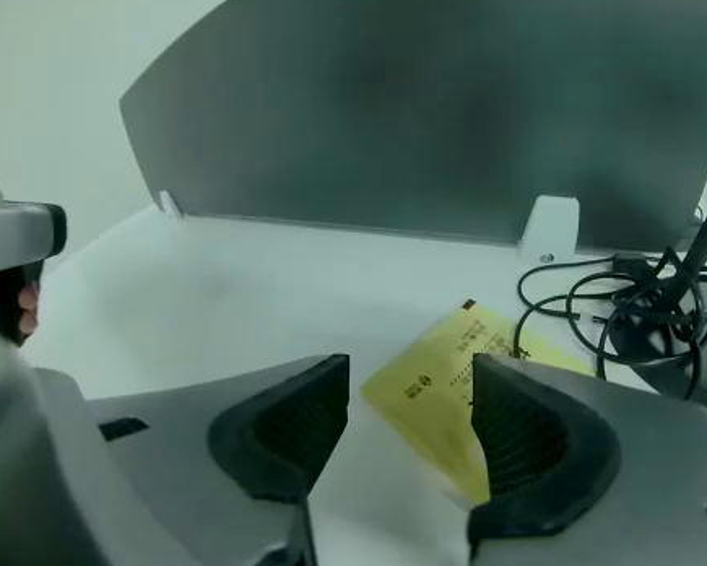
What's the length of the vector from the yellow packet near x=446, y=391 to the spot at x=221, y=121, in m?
Looks like 0.316 m.
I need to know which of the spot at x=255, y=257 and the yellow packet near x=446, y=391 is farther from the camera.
The farther one is the spot at x=255, y=257.
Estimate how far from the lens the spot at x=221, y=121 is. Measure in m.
Around 0.225 m.
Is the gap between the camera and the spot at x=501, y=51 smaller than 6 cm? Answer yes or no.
no
